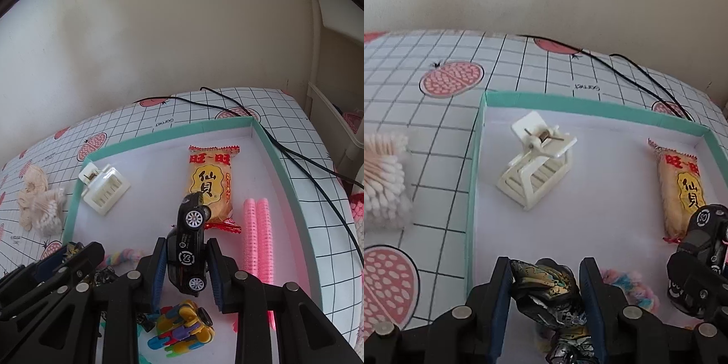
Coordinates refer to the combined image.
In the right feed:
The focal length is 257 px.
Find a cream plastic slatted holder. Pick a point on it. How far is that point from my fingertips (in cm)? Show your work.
Where the fingertips would meet: pixel (543, 266), depth ≈ 13.1 cm
Cream plastic slatted holder: pixel (534, 167), depth ≈ 14.9 cm
Ahead = object depth - fingertip depth = 14.9 - 13.1 = 1.8 cm
Right of the fingertips ≈ -0.5 cm
Down from the fingertips ≈ -5.4 cm
Straight-line distance = √(ahead² + right² + down²) = √(1.8² + (-0.5)² + (-5.4)²) = 5.7 cm
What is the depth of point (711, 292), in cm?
10.1
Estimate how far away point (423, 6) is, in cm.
29.7
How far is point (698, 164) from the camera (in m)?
0.232
